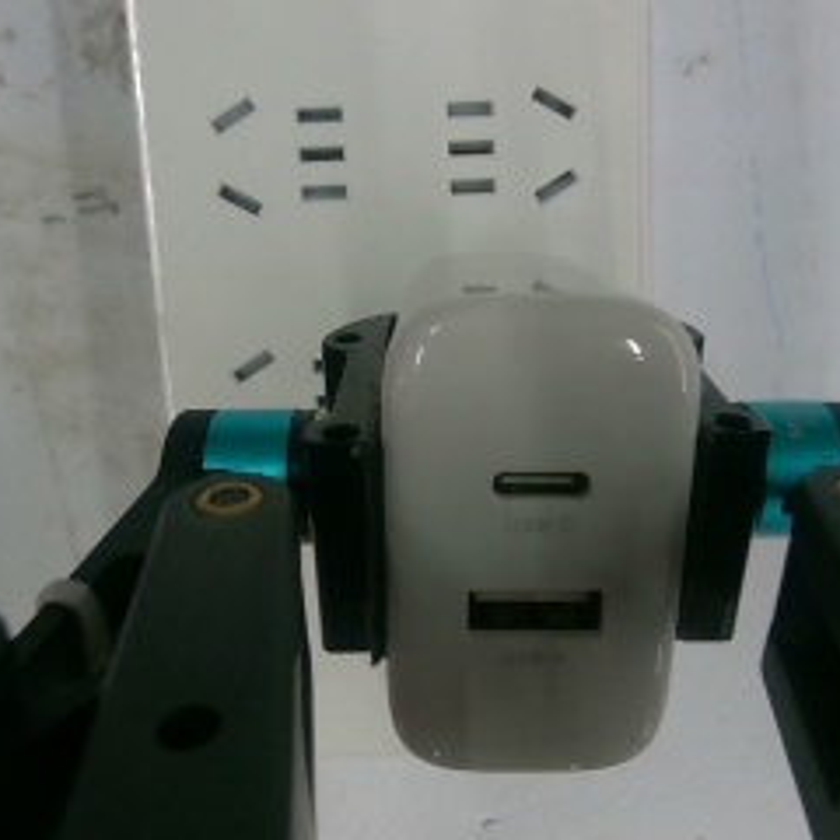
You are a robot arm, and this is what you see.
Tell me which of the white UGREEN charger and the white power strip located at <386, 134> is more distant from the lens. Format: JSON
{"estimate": "white power strip"}
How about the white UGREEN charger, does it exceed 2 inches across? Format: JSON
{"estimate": false}
